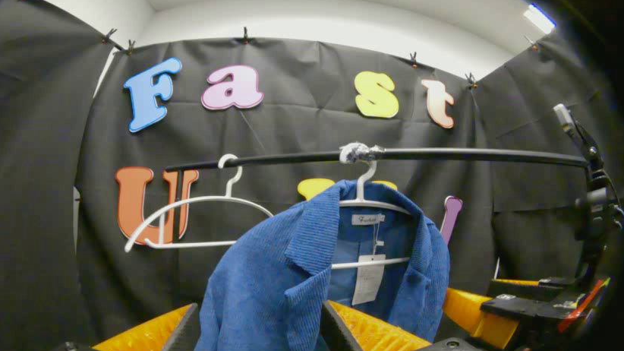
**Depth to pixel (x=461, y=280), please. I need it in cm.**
It's about 71.5 centimeters away.

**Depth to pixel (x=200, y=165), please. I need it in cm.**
It's about 45.9 centimeters away.

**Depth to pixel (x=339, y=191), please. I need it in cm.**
It's about 29.5 centimeters away.

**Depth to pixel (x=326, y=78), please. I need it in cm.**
It's about 87.8 centimeters away.

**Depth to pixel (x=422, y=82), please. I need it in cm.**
It's about 93.2 centimeters away.

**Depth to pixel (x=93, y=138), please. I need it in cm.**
It's about 60.8 centimeters away.

